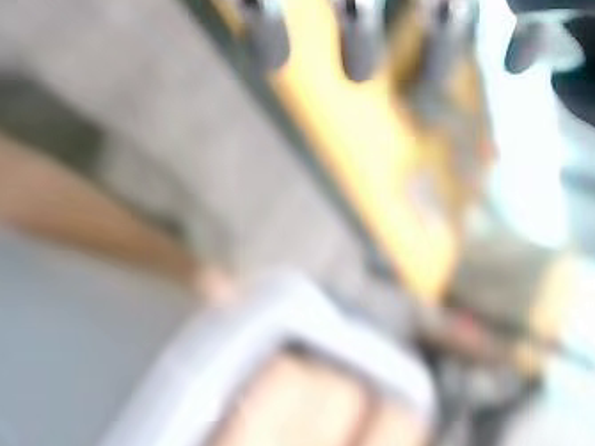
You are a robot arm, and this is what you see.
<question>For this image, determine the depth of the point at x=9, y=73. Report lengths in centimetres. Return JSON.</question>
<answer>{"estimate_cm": 58.7}</answer>
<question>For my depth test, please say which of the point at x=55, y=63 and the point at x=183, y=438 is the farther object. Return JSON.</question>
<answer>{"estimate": "point at x=55, y=63"}</answer>
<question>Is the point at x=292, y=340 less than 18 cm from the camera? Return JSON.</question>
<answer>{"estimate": false}</answer>
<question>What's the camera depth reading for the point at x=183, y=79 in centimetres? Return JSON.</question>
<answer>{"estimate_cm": 75.1}</answer>
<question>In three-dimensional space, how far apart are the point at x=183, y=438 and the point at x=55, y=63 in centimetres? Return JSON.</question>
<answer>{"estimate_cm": 49.8}</answer>
